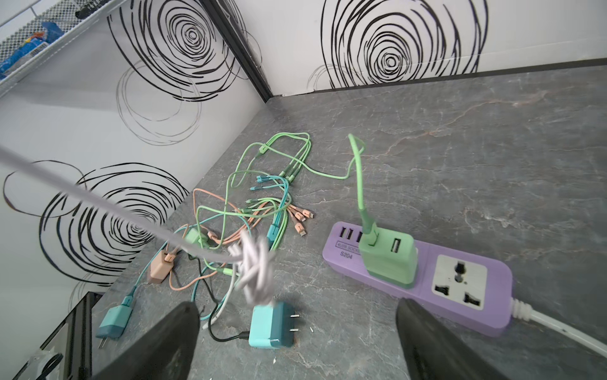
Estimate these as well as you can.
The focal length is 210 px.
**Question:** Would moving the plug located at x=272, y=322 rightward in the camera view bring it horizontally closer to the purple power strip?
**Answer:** yes

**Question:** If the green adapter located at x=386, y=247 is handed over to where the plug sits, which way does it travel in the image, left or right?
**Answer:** left

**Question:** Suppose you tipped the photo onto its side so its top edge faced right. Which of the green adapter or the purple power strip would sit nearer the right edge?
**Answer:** the green adapter

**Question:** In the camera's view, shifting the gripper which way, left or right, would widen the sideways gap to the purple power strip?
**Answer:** left

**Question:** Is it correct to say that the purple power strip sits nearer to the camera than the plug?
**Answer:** yes

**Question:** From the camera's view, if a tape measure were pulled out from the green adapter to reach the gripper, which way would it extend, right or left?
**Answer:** left

